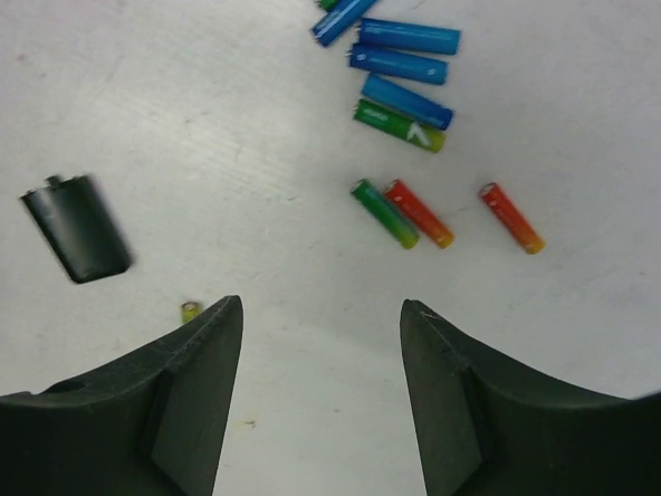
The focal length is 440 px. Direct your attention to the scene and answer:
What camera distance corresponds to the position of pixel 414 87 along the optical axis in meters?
0.20

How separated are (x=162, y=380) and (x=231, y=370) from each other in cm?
5.5

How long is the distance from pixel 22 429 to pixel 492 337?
0.818ft

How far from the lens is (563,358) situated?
26.0 cm

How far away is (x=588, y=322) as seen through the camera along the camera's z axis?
24.8 centimetres

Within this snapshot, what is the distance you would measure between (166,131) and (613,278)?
0.24 meters

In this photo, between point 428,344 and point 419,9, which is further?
point 419,9

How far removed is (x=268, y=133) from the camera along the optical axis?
0.21 m

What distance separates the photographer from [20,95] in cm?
21.2

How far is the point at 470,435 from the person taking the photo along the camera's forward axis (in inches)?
3.05

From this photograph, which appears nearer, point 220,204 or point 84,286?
point 220,204

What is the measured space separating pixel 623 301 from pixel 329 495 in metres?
0.24

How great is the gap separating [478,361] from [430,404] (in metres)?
0.02

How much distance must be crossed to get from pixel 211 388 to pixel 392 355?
6.86 inches

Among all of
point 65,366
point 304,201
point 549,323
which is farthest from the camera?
point 65,366

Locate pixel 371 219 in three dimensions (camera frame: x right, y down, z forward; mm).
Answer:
(21, -15, 230)

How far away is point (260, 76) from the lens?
20.2 cm

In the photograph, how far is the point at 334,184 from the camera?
0.22m

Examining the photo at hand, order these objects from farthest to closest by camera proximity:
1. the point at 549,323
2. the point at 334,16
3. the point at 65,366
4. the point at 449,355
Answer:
1. the point at 65,366
2. the point at 549,323
3. the point at 334,16
4. the point at 449,355

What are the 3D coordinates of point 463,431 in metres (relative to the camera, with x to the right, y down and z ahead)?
(0.025, 0.034, 0.081)

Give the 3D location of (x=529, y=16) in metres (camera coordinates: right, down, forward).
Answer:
(0.084, -0.098, 0.186)

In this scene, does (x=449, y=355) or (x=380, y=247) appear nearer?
(x=449, y=355)

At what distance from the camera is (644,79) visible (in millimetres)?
193
